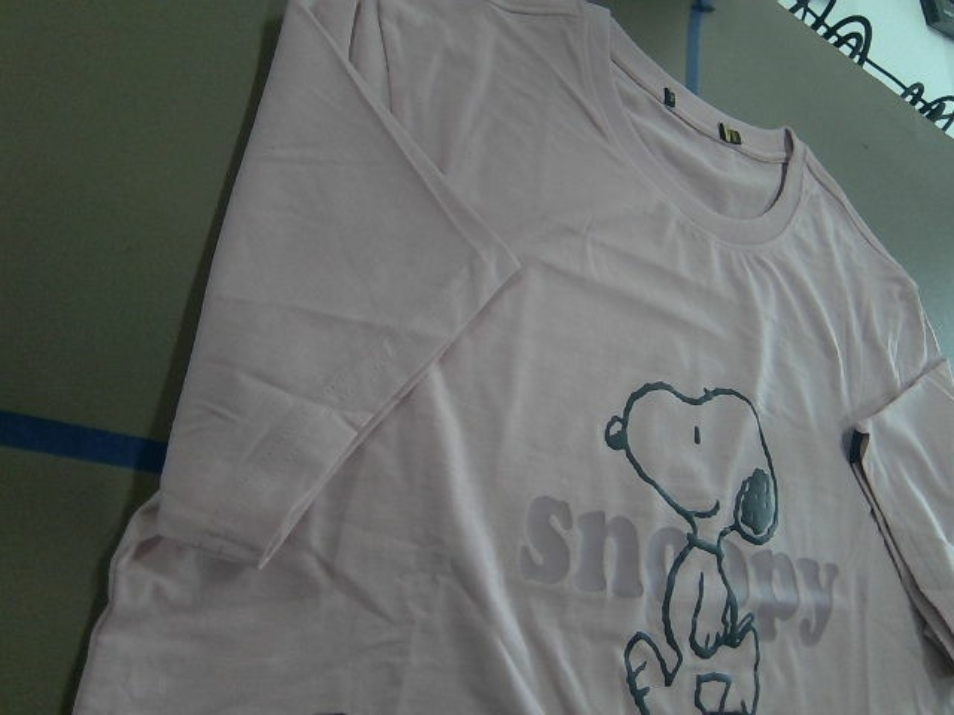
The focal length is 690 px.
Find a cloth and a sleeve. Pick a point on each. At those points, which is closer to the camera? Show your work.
Cloth: at (555, 331), depth ~ 32.0 cm
Sleeve: at (352, 264), depth ~ 27.3 cm
Comparison: 27.3 < 32.0
Closer to the camera: sleeve
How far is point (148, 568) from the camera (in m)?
0.213
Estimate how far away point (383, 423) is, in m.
0.265
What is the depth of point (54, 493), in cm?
20.6
